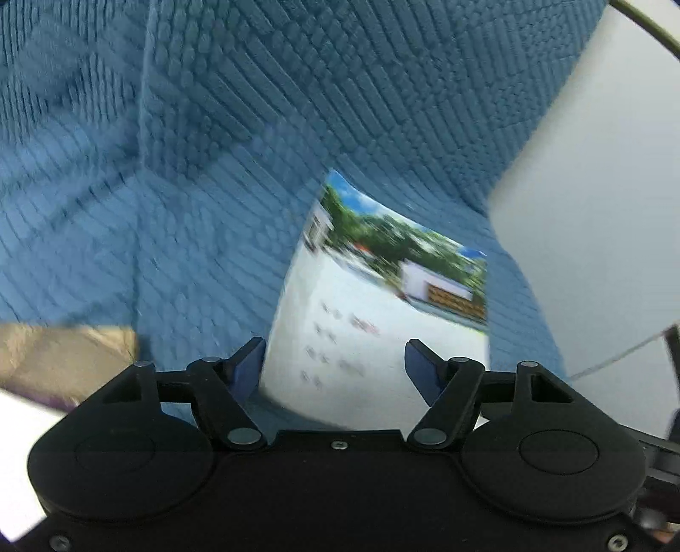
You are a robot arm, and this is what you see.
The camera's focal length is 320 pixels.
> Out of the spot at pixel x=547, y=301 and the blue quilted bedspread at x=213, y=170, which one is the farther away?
the spot at pixel x=547, y=301
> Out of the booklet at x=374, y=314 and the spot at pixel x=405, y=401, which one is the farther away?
the booklet at x=374, y=314
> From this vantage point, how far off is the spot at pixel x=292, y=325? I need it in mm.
roughly 194 millimetres
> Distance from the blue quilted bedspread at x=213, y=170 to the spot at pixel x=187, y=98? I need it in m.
roughly 0.063 metres
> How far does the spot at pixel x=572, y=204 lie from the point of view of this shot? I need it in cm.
roughly 32.2 centimetres
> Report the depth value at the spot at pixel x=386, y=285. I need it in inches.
roughly 9.4 inches
